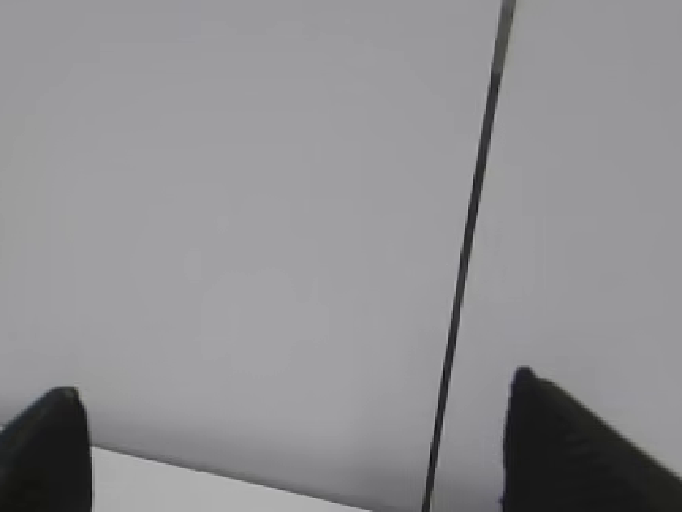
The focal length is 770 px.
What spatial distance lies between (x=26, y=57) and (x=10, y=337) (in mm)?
167

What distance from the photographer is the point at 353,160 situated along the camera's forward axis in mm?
312

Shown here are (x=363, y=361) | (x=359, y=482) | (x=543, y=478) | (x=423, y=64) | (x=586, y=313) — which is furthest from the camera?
(x=359, y=482)

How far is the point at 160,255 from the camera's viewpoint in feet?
1.19

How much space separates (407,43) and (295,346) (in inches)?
6.22

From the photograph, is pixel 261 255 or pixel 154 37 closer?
pixel 154 37

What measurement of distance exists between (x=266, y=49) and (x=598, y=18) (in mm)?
121

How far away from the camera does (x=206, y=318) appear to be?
0.38m

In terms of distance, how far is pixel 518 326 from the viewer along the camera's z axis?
0.34m

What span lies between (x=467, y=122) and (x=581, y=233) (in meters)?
0.06

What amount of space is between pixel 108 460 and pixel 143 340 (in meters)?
0.08

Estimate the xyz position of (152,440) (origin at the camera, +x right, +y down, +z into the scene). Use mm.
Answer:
(-108, 106, 440)

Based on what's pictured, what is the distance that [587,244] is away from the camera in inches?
12.16

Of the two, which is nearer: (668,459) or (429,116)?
(429,116)

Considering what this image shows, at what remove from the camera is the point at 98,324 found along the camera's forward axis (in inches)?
15.65

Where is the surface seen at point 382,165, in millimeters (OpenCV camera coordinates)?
(16, -36, 310)

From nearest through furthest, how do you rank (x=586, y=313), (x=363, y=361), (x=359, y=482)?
(x=586, y=313) → (x=363, y=361) → (x=359, y=482)

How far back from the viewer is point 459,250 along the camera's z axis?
1.062ft

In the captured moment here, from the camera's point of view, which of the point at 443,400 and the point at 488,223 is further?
the point at 443,400

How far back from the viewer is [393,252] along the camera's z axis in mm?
332

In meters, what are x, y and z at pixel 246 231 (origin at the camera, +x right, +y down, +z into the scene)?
(-0.042, -0.011, 0.343)

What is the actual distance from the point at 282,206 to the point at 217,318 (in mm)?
78

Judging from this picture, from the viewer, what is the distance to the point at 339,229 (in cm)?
33.1
